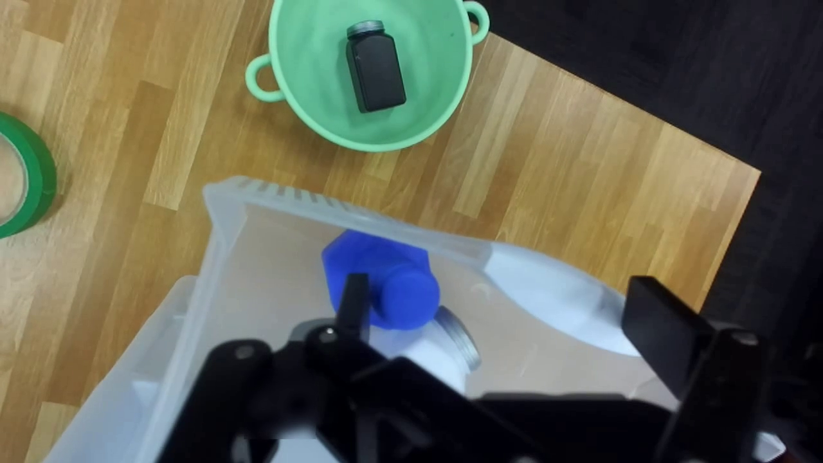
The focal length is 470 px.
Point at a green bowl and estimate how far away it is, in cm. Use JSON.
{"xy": [308, 70], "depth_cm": 39.9}
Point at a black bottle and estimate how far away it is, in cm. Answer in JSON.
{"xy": [377, 70], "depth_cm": 37.7}
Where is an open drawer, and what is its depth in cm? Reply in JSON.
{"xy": [276, 274], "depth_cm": 20.1}
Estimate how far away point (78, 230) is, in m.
0.381
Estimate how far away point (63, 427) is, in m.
0.405
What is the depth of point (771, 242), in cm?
163.1
